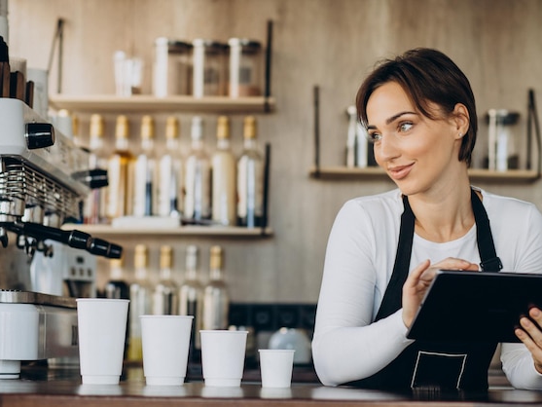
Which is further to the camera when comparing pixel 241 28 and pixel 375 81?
pixel 241 28

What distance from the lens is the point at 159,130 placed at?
382 centimetres

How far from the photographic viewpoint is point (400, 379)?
165 cm

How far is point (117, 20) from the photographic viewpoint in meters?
3.83

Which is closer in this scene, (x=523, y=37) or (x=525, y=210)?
(x=525, y=210)

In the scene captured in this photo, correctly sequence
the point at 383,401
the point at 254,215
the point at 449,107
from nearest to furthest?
the point at 383,401 < the point at 449,107 < the point at 254,215

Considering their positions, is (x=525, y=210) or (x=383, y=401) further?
(x=525, y=210)

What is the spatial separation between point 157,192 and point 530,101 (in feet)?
5.19

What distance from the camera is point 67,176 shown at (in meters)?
2.03

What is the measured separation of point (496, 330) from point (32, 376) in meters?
0.81

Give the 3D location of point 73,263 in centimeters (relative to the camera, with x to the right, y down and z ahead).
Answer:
(-51, 15, 233)

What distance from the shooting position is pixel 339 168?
11.8ft

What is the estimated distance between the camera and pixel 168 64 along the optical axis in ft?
12.1

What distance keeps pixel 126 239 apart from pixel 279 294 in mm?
672

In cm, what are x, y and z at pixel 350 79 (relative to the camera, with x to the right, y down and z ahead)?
(33, -52, 379)

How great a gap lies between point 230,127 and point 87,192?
1.54 metres

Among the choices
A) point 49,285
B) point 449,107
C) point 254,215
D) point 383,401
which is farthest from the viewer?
point 254,215

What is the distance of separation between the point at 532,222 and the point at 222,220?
1.93m

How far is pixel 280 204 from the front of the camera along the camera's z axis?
3760 millimetres

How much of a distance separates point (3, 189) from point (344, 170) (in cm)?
212

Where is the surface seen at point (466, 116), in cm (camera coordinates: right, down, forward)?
(39, -17, 179)

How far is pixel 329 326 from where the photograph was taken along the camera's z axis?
1.61 metres

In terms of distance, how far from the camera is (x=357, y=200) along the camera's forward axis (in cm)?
180
